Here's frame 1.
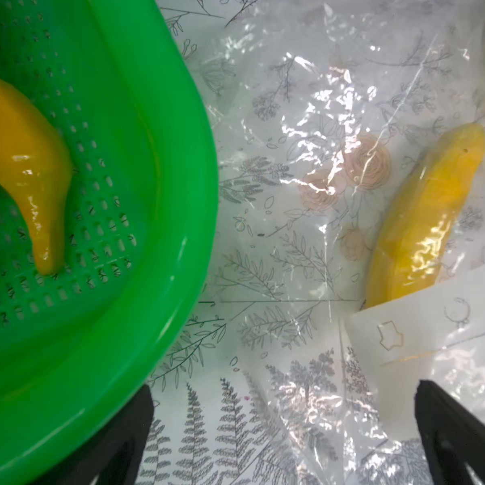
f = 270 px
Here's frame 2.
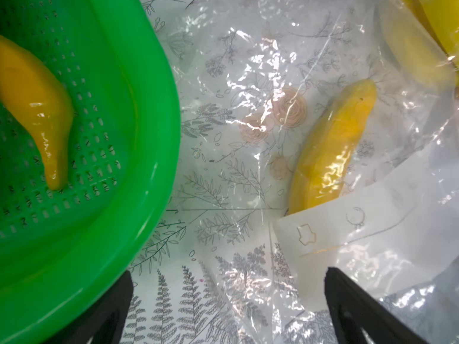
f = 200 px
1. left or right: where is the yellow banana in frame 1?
Right.
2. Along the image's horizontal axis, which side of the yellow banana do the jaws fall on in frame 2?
Left.
